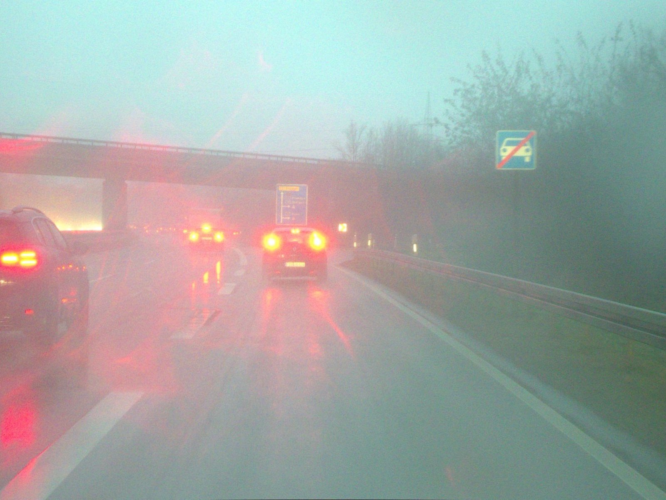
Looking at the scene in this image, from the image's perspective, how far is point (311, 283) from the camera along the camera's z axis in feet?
116

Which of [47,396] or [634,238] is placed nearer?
[47,396]

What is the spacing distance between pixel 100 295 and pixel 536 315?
8.72 metres

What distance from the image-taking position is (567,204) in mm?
21782

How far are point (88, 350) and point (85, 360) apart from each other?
329mm

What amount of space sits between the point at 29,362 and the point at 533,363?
9230 millimetres

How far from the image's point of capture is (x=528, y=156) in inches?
858

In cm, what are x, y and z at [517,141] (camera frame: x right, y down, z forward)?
(282, -164, 2182)

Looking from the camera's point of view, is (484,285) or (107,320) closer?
(107,320)

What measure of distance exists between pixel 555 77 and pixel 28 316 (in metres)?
9.92

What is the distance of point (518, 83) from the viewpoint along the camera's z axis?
2178 cm

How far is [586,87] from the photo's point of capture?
21.6m

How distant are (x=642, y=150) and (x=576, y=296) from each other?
2406mm

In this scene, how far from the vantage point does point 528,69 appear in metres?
21.7

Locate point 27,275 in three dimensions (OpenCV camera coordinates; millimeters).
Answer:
(-3228, 265, 15063)

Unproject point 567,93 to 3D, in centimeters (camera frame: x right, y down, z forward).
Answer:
(356, -237, 2169)

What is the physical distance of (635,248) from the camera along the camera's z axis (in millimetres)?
21615

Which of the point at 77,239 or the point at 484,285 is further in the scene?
the point at 484,285

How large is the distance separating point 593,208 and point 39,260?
9.74 meters

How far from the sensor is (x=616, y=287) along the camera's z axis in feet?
70.8

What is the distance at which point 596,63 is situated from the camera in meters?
21.6
